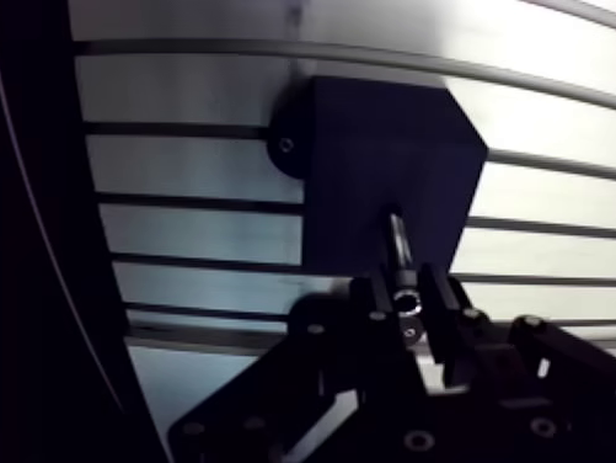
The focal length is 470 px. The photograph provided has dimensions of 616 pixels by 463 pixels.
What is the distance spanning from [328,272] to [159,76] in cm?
13.7

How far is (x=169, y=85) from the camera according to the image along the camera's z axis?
9.42 inches

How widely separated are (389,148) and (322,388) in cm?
10.2

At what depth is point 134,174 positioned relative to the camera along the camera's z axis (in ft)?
0.898

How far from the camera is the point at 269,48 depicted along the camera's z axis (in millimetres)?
233

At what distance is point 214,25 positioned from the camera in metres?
0.219

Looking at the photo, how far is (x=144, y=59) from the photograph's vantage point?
22.9 centimetres

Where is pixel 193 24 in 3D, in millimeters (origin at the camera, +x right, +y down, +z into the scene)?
(-58, -105, 219)

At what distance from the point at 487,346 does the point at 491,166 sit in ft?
0.610

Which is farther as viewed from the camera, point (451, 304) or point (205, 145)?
point (205, 145)

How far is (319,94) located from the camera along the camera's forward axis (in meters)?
0.216

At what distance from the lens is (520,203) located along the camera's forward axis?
286 millimetres

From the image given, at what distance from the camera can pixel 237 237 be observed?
0.997 ft

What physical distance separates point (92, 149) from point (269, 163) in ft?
0.358

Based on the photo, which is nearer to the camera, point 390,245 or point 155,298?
point 390,245

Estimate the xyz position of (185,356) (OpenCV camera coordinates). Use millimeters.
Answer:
(-99, 100, 361)

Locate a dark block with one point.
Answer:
[385,177]

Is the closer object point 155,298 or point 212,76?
point 212,76

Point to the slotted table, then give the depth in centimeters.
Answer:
[612,161], 26.4 centimeters
